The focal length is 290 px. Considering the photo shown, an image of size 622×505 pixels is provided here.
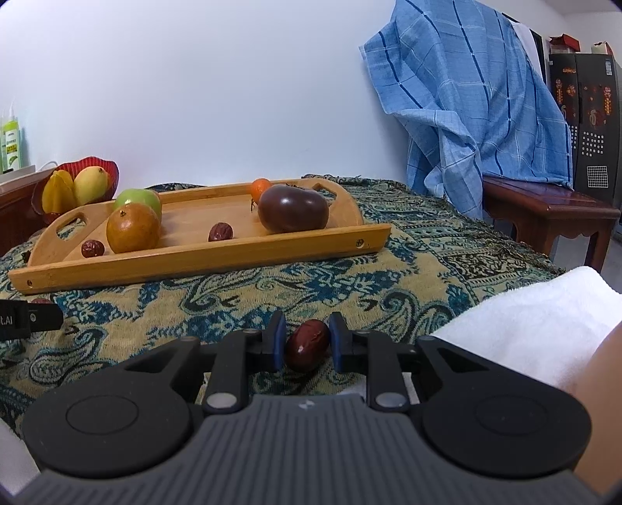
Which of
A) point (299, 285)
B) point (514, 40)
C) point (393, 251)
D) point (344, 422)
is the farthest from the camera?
point (514, 40)

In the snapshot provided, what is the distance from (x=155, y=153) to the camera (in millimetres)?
676

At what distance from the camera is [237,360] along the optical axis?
0.248 feet

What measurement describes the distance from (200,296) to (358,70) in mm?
758

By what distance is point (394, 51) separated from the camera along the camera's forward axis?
65.1cm

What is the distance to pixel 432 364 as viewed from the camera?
0.071 m

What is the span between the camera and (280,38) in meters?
0.626

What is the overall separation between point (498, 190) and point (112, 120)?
1.001 metres

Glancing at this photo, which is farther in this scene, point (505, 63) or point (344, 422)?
point (505, 63)

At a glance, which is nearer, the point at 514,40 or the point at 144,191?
the point at 144,191

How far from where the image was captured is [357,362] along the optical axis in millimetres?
95

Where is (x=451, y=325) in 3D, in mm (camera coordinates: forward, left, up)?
(158, -89, -48)

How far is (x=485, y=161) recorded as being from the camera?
27.04 inches

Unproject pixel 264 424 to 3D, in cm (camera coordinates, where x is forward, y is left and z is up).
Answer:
(4.9, 0.9, -3.5)

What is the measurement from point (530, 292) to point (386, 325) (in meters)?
0.126

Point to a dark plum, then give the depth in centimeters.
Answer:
(294,209), 24.8 centimeters

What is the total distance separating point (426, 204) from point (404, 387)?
46.6 cm

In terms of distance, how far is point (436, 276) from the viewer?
0.231 metres
